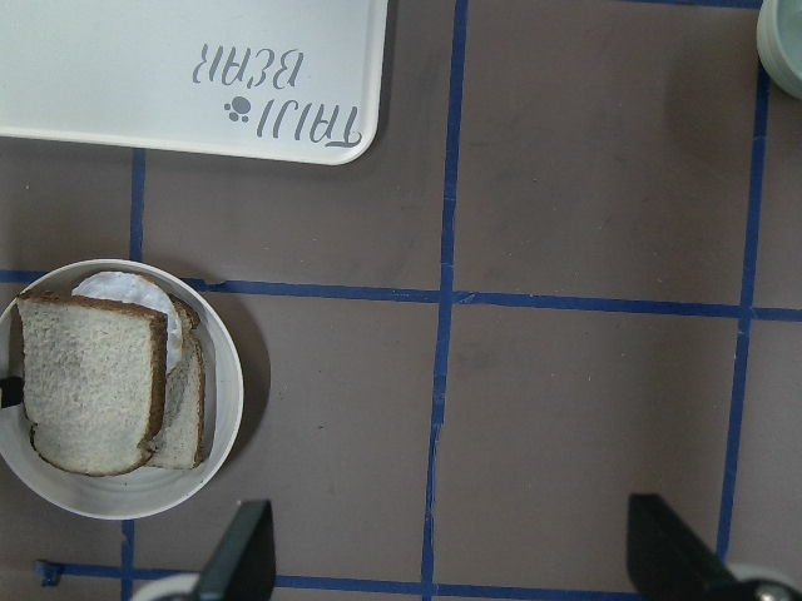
fingertips to the plate located at 140,493, forward component along the gripper's pointing direction only?
A: 820 millimeters
B: 486 millimeters
C: 289 millimeters
C
Is the plate located at 140,493 left or right of the gripper, and by how much?
A: 221 millimeters to the right
B: 221 millimeters to the left
B
